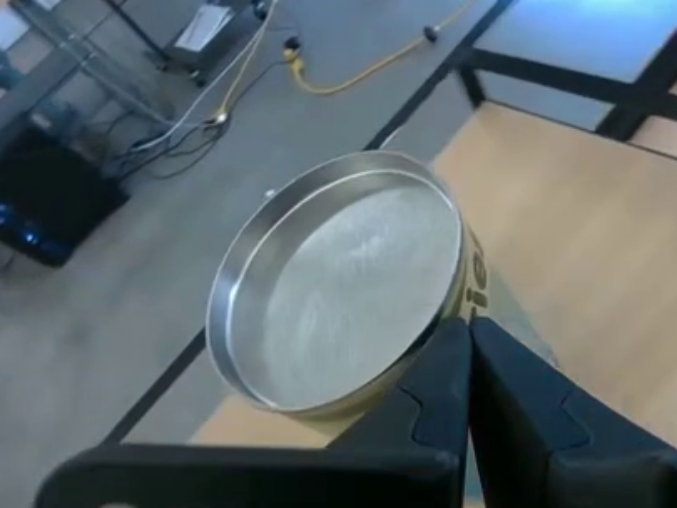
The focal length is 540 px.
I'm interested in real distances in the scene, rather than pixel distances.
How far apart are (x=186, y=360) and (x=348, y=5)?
5.928ft

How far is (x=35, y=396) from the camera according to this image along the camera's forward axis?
2196 millimetres

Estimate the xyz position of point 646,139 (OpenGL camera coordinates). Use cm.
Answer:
(23.5, 8.8, -38.4)

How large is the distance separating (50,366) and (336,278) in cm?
240.8

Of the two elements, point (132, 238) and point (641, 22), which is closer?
point (641, 22)

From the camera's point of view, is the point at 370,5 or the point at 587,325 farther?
the point at 370,5

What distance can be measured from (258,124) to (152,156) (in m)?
0.654

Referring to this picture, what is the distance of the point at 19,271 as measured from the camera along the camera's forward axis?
283.5 cm

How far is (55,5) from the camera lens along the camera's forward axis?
3.285m

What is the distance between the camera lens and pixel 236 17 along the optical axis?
2.870m

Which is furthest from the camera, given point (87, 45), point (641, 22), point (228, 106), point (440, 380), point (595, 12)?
point (87, 45)

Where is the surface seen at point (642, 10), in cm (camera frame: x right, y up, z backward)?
(98.3, 79.1, -161.6)

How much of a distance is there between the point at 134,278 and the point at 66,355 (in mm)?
382

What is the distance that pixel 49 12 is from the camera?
2624 mm

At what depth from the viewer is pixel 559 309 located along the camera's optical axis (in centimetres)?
19.8

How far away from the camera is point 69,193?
8.393 ft

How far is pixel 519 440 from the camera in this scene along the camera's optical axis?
0.067 m

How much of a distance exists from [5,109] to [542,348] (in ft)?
9.316

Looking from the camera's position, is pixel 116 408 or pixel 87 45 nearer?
pixel 116 408

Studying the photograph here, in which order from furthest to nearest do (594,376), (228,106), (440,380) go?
(228,106), (594,376), (440,380)

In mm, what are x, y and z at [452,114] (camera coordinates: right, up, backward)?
(389, 476, -1802)

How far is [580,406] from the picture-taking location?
6.5 cm

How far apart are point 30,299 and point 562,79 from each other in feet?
9.299
